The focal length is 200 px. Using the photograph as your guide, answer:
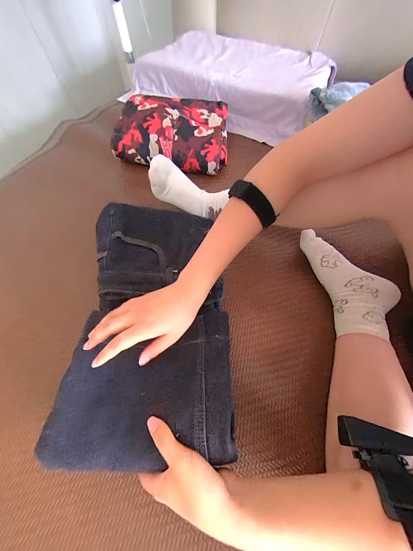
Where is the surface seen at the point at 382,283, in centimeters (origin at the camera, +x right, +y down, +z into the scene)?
(33.3, 1.5, 38.6)

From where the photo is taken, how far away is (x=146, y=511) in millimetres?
262

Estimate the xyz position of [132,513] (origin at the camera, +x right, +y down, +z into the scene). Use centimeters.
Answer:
(-9.5, 30.5, 26.2)

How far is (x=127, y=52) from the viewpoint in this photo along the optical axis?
78.6 centimetres

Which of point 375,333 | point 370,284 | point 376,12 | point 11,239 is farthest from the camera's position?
point 376,12

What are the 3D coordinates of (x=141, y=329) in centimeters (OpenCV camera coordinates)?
(-7.9, 6.6, 24.9)

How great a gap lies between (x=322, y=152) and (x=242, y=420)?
38.1cm

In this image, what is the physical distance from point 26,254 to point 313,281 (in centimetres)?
76.0

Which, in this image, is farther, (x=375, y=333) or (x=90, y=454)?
(x=375, y=333)

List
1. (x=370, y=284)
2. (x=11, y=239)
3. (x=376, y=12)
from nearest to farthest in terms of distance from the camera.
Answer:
(x=370, y=284) < (x=11, y=239) < (x=376, y=12)

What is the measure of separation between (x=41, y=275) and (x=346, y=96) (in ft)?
3.074

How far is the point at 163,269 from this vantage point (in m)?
0.361

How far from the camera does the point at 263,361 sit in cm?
35.4

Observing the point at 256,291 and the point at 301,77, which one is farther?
the point at 301,77

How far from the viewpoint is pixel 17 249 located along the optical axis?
1.883 ft

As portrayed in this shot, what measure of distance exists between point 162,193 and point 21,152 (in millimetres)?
1293

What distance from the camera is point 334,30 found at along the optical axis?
2.210ft

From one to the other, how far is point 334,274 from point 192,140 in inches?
18.28

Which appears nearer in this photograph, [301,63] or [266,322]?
[266,322]

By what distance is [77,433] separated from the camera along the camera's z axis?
0.232 metres

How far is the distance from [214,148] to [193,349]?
0.487 m

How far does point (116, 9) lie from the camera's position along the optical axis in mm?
679

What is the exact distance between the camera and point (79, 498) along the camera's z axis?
0.882ft
